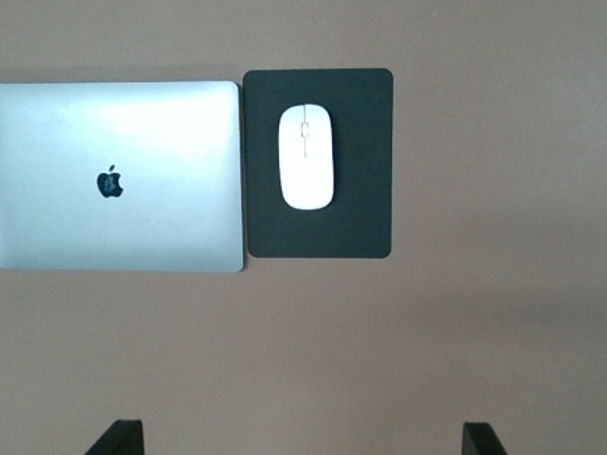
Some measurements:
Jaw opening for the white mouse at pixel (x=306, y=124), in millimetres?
Roughly 58 millimetres.

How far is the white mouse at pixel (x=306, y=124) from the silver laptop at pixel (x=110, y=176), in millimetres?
Roughly 228 millimetres.

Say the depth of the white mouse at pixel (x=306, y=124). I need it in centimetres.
Roughly 58.7 centimetres.

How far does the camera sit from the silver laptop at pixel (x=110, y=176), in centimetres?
Roughly 60.7 centimetres.

